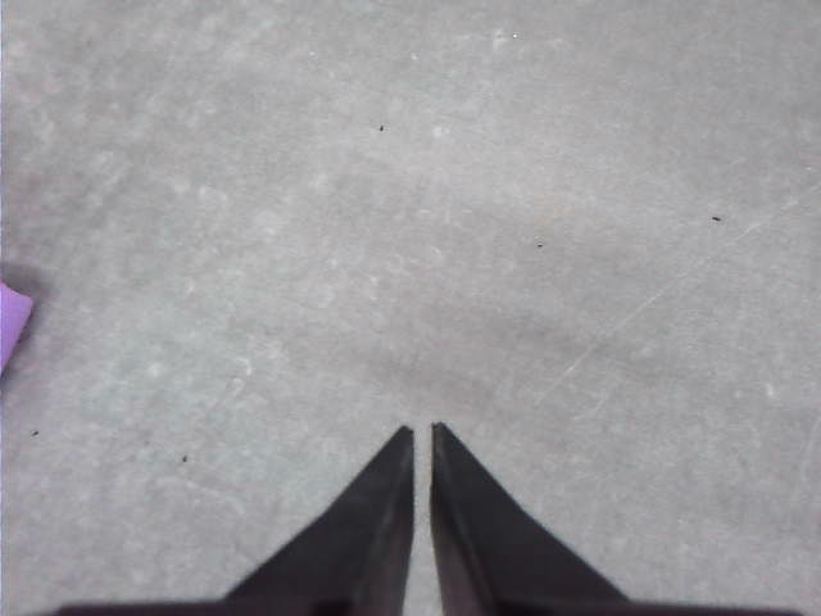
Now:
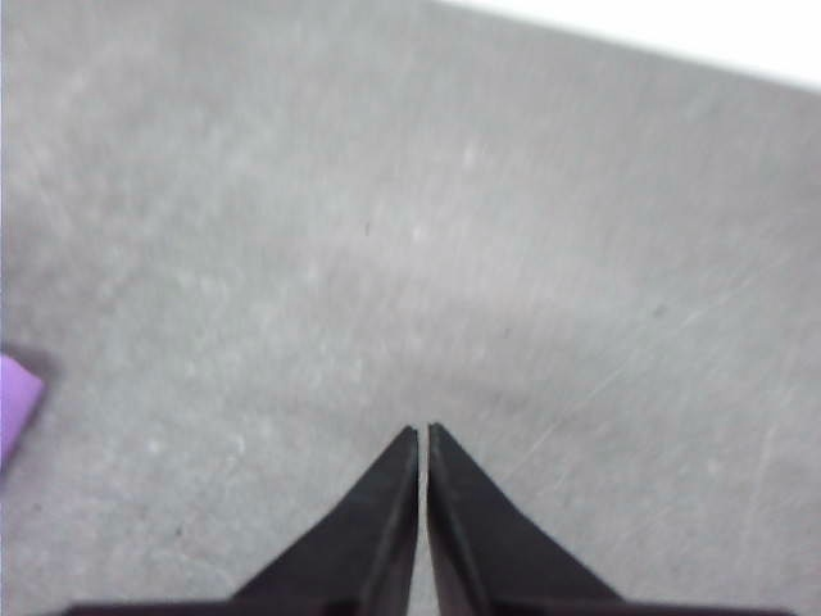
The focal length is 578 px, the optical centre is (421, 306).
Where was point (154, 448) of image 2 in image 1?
[155, 370]
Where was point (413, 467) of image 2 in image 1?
on the gripper
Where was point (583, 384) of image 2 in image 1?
[626, 300]
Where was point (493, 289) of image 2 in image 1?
[525, 195]
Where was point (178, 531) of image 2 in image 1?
[185, 458]
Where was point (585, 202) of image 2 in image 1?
[633, 92]
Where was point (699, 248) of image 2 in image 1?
[765, 144]
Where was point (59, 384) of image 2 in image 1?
[50, 302]
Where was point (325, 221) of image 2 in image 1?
[334, 119]
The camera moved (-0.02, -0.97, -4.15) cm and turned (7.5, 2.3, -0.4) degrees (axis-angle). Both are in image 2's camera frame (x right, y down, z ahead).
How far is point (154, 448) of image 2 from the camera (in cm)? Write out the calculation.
Match in image 1: (155, 370)
Lens distortion: small
Corrected for the turn = (155, 370) rotated by (-7.5, -2.3, 0.4) degrees = (119, 448)
Shift in x = 119 - 154 = -35 px
Pixels from centre = 119 - 421 = -302 px
Depth = (focal length · move right - pixels from centre · move ahead) / shift = (578 · (-0.02) - (-302) · (-4.15)) / (-35) = (-11.56 - 1253.3) / (-35) = -1264.86 / (-35) = 36.1 cm
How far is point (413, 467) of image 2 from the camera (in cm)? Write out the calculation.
Match in image 1: it moves with the camera, so can't triangulate
Depth ≈ 10.4 cm
